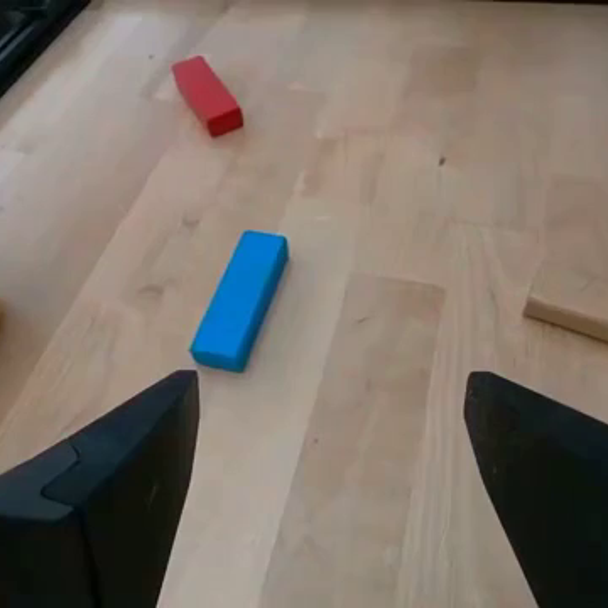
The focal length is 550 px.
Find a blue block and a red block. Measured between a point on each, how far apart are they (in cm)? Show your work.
Blue block: pixel (233, 318), depth ≈ 25.9 cm
Red block: pixel (215, 107), depth ≈ 35.8 cm
Difference across the image ≈ 13.9 cm
Depth difference = 35.8 − 25.9 = 9.9 cm
Distance = √(difference across the image² + depth difference²) = √(13.9² + 9.9²) = 17.1 cm
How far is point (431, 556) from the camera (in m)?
0.204
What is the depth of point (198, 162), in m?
0.350
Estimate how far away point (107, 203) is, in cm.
33.8
